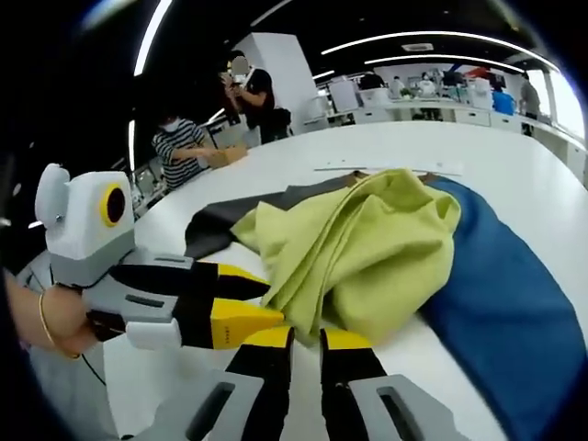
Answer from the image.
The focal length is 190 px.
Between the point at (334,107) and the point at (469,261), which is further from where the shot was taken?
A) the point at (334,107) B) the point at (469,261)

A) the point at (334,107)

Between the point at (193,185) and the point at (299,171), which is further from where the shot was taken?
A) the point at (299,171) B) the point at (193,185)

B) the point at (193,185)

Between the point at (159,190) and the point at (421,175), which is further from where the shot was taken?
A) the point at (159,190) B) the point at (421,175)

A) the point at (159,190)

